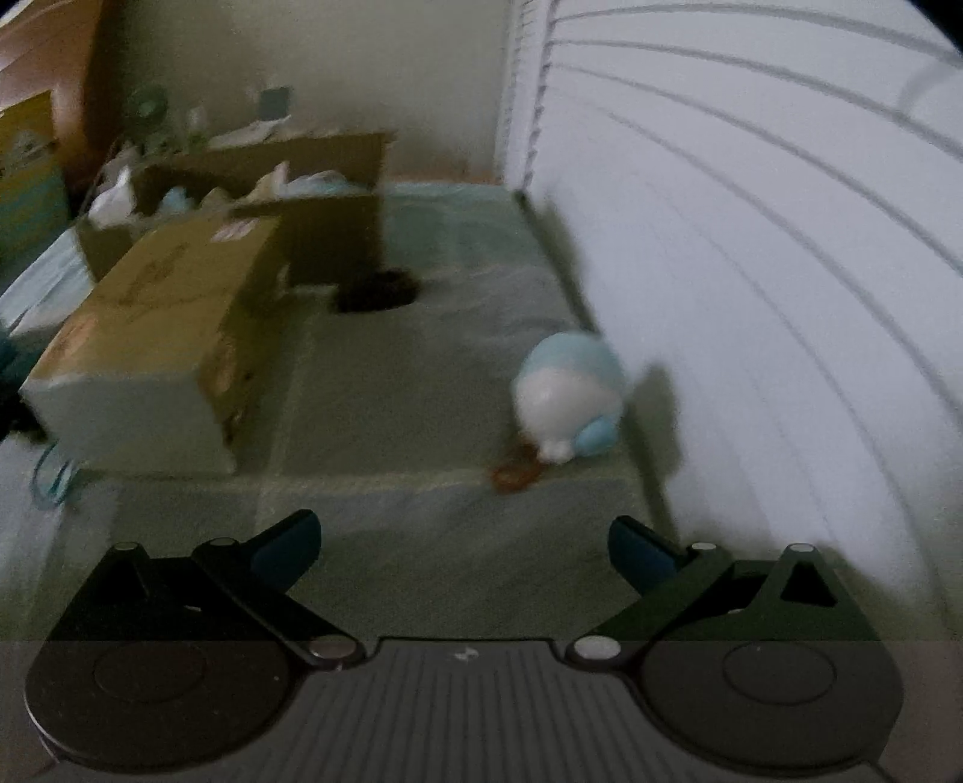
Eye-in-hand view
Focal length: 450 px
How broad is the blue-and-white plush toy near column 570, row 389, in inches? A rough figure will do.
2 inches.

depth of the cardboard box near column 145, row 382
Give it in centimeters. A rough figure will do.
12 centimeters.

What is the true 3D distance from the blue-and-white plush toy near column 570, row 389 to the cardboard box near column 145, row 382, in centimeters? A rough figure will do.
15 centimeters.

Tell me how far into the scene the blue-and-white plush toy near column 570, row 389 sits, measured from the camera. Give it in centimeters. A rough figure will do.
16 centimeters.

